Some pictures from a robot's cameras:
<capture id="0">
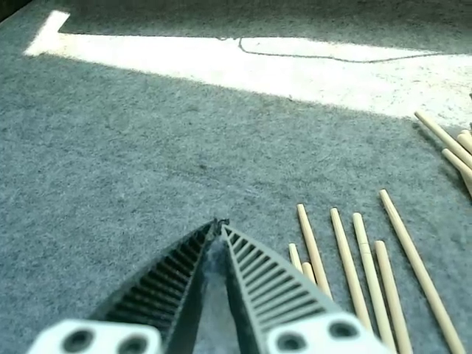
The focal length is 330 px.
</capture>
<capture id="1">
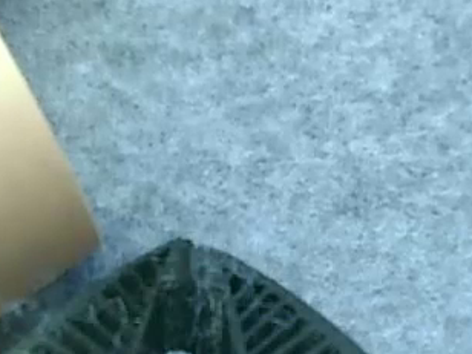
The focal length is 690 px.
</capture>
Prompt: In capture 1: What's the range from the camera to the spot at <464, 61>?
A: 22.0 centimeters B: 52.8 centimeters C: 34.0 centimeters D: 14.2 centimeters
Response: D

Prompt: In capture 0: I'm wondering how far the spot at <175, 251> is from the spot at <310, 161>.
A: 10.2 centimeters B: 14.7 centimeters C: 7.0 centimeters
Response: B

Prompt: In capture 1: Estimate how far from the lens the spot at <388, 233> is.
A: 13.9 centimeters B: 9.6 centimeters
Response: A

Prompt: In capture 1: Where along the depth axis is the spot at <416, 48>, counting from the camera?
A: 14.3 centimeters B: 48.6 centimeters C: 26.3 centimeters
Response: A

